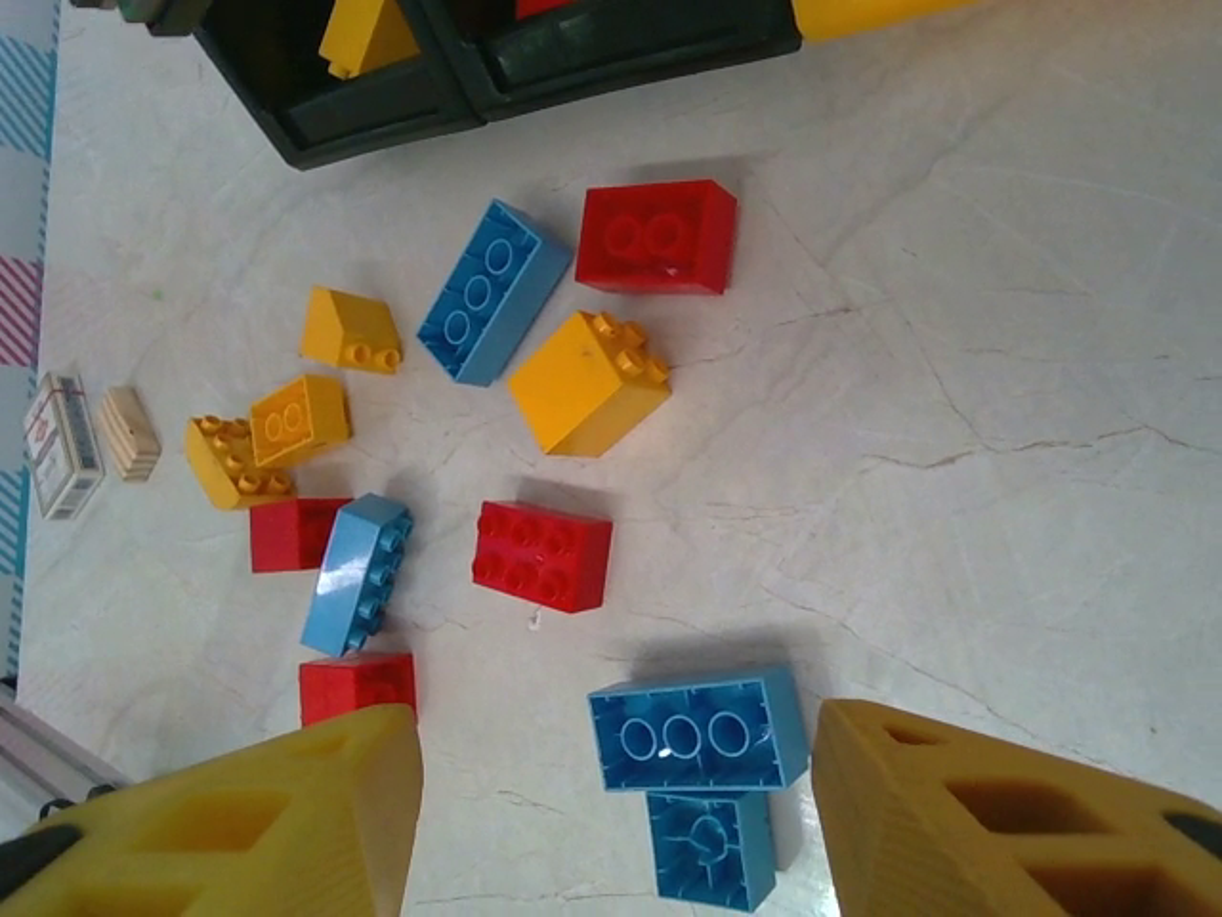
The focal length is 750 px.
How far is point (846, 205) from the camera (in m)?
0.227
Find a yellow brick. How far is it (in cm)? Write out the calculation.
Position in the image: (592, 383)
Edge pixels: (532, 432), (644, 336)
Span in pixels = √((644 − 532)² + (432 − 336)²) = 148 px
Real span ≈ 5.0 cm
Distance from the camera = focal length × real span / span in pixels = 750 × 5.0 / 148 = 25.3 cm
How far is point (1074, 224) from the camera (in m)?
0.193
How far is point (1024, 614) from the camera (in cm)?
19.7
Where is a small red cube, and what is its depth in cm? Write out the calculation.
Position in the image: (367, 679)
Edge pixels: (300, 694), (413, 678)
Span in pixels = √((413 − 300)² + (694 − 678)²) = 114 px
Real span ≈ 4.9 cm
Distance from the camera = focal length × real span / span in pixels = 750 × 4.9 / 114 = 32.2 cm
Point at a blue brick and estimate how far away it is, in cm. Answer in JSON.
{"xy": [510, 266], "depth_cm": 27.5}
